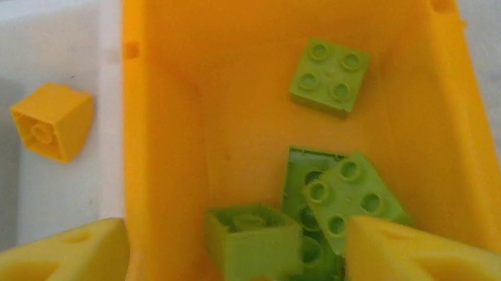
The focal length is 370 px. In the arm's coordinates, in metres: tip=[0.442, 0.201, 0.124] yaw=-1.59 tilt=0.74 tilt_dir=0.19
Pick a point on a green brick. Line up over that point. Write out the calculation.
Green brick: at (249, 242)
Going straight down, the gripper lands at: (260, 222)
Error right in the picture ≈ -0.004 m
Error up in the picture ≈ -0.007 m
Picture right, in the arm's axes = (cos(yaw), sin(yaw)) = (cos(-1.59), sin(-1.59)) = (-0.019, -1.000)
Picture up, in the arm's axes = (-sin(yaw), cos(yaw)) = (1.000, -0.019)
Move = error right × picture right + error up × picture up = -0.004 × (-0.019, -1.000) + (-0.007) × (1.000, -0.019) = (-0.007, 0.004) m
Target = tip + move = (0.442, 0.201) + (-0.007, 0.004) = (0.435, 0.205) m
Length of the move = √((-0.007)² + 0.004²) = 0.008 m
Lined up already (within 0.02 m)? 0.008 < 0.02, so yes
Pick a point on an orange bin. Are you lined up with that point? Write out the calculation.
Orange bin: at (160, 153)
Going straight down, the gripper lands at: (260, 222)
Error right in the picture ≈ -0.036 m
Error up in the picture ≈ 0.026 m
Picture right, in the arm's axes = (cos(yaw), sin(yaw)) = (cos(-1.59), sin(-1.59)) = (-0.019, -1.000)
Picture up, in the arm's axes = (-sin(yaw), cos(yaw)) = (1.000, -0.019)
Move = error right × picture right + error up × picture up = -0.036 × (-0.019, -1.000) + 0.026 × (1.000, -0.019) = (0.027, 0.036) m
Target = tip + move = (0.442, 0.201) + (0.027, 0.036) = (0.469, 0.237) m
Length of the move = √(0.027² + 0.036²) = 0.045 m
Lined up (within 0.02 m)? 0.045 ≥ 0.02, so no
